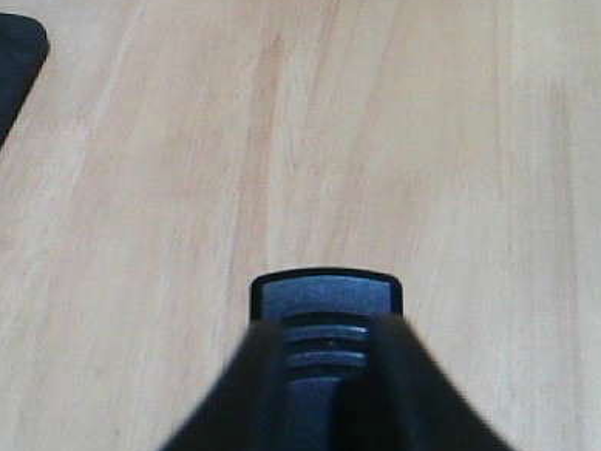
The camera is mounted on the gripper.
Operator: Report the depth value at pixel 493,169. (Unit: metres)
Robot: The camera is 0.275 m from pixel 493,169.
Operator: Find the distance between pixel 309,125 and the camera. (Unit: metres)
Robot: Estimated at 0.290 m.
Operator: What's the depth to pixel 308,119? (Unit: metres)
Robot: Around 0.291 m.
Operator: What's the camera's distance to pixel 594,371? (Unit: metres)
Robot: Its depth is about 0.238 m.
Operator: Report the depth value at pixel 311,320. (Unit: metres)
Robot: 0.144 m from the camera.
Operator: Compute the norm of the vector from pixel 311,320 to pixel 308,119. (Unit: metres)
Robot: Looks like 0.159 m.
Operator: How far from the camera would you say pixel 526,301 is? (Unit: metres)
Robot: Approximately 0.250 m.
